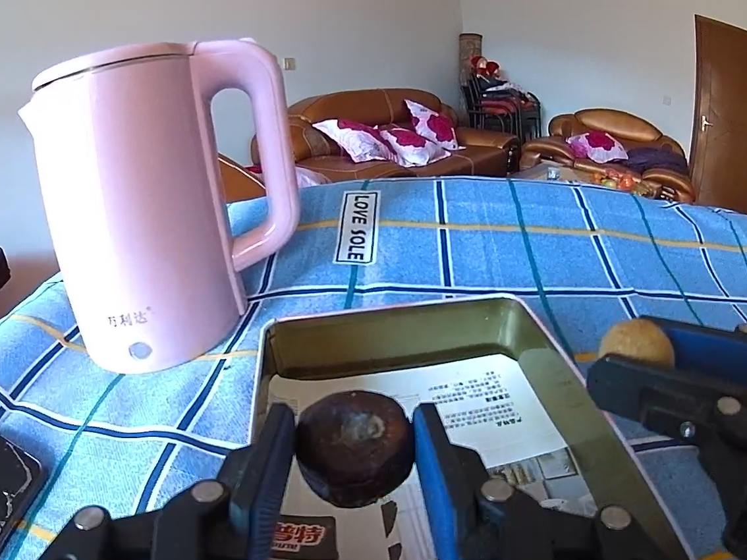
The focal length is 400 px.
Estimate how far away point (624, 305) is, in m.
0.278
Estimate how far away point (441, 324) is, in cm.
23.1
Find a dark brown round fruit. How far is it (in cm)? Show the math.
Pixel: (354, 446)
Opposite edges: (302, 475), (406, 419)
Size in pixels = √((406 − 302)² + (475 − 419)²) = 118 px
Real size ≈ 3.4 cm
Distance from the camera = focal length × real size / size in pixels = 400 × 3.4 / 118 = 11.5 cm
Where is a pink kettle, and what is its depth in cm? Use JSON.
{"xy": [120, 125], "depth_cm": 18.7}
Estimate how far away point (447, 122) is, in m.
2.894
